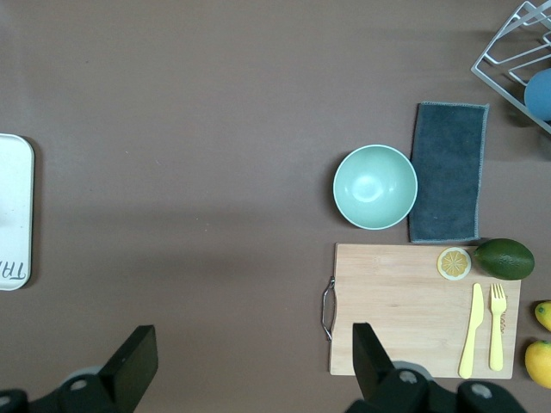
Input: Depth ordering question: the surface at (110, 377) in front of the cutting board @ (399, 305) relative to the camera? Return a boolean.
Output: True
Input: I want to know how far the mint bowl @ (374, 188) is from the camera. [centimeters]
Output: Approximately 56.1 centimeters.
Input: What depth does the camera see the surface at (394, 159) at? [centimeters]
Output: Approximately 53.2 centimeters.
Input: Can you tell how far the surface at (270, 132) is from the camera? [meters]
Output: Approximately 0.561 meters.
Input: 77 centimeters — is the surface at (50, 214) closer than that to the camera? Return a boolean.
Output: True
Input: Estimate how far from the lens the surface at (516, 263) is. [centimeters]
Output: Approximately 51.1 centimeters.
